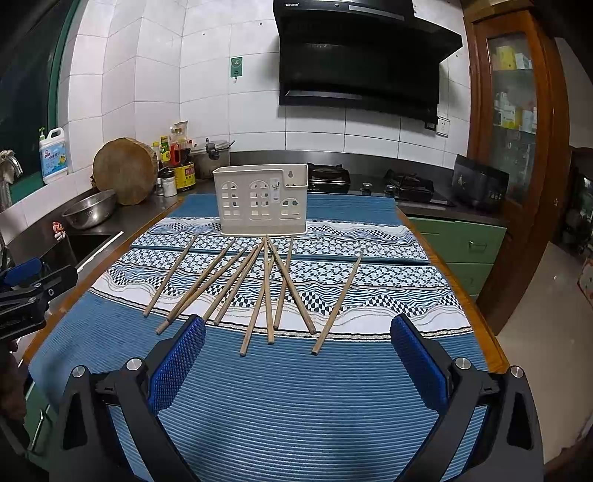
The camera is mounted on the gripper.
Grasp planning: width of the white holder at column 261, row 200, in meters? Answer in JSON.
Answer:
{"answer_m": 0.189}
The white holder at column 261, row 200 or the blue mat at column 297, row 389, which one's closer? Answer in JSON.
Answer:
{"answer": "blue mat"}
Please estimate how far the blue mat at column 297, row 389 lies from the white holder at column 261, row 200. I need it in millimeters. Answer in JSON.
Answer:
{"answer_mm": 352}
